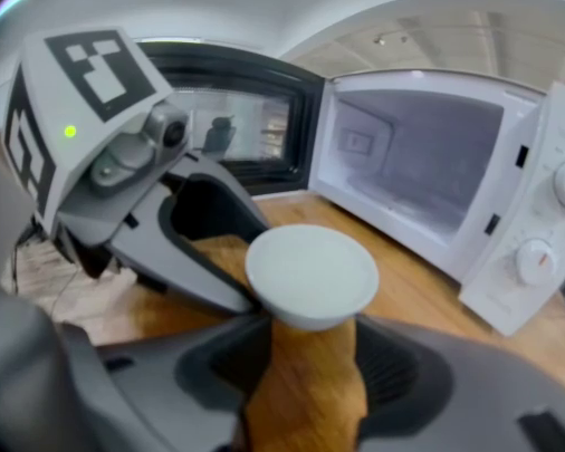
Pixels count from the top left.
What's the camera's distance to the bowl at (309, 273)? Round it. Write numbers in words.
Five inches

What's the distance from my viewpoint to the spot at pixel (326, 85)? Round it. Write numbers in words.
Ten inches

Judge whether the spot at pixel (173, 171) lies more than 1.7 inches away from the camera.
Yes

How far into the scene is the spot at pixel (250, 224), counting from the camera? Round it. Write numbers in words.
Six inches

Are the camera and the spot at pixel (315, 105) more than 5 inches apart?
Yes

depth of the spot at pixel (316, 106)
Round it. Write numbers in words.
Eleven inches

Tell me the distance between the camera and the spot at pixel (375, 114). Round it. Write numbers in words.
Thirteen inches

